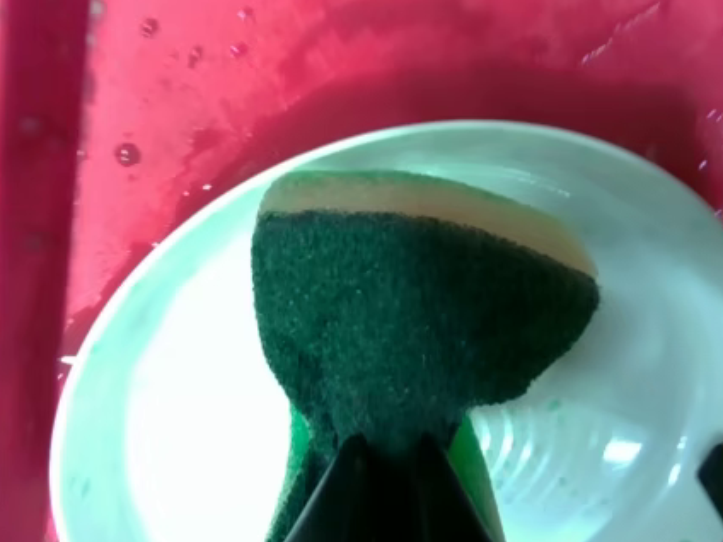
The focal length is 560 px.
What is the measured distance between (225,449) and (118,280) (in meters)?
0.05

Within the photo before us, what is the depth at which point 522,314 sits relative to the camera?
0.10 m

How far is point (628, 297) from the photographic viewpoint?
14.6cm

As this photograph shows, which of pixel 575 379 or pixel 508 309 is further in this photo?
pixel 575 379

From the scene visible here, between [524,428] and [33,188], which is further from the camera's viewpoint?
[524,428]

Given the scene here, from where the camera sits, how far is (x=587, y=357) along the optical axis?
0.15 metres

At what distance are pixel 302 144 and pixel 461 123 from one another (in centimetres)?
3.6

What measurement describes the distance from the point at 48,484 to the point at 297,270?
0.11 metres

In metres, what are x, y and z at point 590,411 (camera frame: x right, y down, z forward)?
(0.068, 0.042, 0.161)

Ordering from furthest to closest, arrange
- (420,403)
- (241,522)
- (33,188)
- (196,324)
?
(241,522)
(196,324)
(33,188)
(420,403)

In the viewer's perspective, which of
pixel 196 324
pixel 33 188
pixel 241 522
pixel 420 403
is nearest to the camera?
pixel 420 403

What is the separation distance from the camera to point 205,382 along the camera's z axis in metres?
0.14

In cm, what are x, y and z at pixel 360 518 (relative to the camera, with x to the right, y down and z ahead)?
(0.0, 3.2, 7.2)

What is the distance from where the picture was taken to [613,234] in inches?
5.42

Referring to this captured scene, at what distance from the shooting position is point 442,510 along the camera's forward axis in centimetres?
6.6

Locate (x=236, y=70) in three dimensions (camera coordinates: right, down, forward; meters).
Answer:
(-0.027, -0.043, 0.120)

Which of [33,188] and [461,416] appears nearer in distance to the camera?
[461,416]

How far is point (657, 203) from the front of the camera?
0.13m

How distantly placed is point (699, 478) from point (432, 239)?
134mm

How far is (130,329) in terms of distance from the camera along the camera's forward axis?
13.5cm

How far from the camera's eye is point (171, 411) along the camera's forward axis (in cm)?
14.6

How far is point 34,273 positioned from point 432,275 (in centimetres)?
9.1
